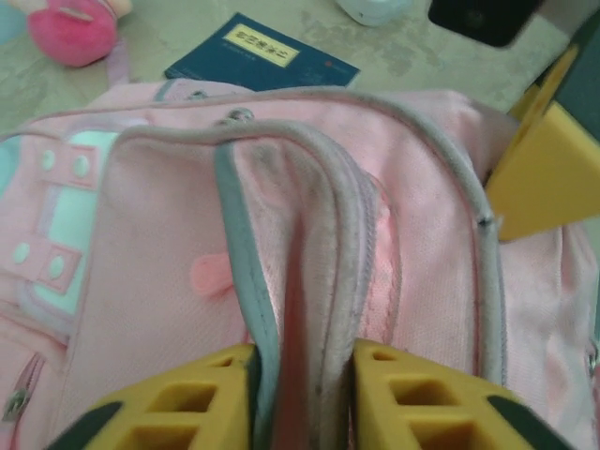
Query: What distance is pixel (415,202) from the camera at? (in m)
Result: Depth: 0.108 m.
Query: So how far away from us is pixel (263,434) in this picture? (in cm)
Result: I'd say 8.0 cm.
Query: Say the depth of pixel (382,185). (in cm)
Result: About 11.2 cm from the camera.
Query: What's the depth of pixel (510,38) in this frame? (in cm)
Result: Around 16.7 cm.
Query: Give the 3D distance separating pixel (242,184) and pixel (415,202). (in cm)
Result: roughly 5.1 cm
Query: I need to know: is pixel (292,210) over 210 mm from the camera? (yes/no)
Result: no
